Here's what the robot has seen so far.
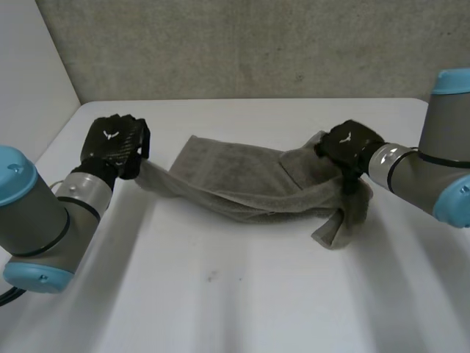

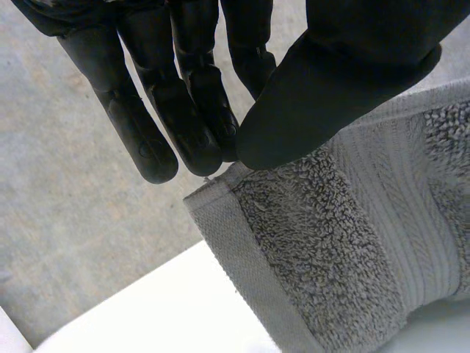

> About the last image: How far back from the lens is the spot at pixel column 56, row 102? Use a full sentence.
The estimated depth of the spot at pixel column 56, row 102 from the camera is 55.5 cm.
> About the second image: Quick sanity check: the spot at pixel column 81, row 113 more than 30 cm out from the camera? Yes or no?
yes
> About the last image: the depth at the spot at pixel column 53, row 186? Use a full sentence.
The distance between the lens and the spot at pixel column 53, row 186 is 55.9 cm.
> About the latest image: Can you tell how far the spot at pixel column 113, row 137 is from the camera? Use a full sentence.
The camera sees the spot at pixel column 113, row 137 at a depth of 58.6 cm.
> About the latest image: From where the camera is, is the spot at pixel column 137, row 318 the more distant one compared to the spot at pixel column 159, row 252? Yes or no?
no
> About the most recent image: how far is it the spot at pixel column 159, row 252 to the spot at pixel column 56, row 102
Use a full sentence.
The spot at pixel column 159, row 252 and the spot at pixel column 56, row 102 sit about 36.3 cm from each other.
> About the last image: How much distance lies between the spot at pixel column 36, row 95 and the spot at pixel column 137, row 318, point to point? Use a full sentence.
The Euclidean distance from the spot at pixel column 36, row 95 to the spot at pixel column 137, row 318 measures 45.2 cm.
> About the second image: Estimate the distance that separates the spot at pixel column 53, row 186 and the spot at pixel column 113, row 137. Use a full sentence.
The direct distance between the spot at pixel column 53, row 186 and the spot at pixel column 113, row 137 works out to 14.8 cm.
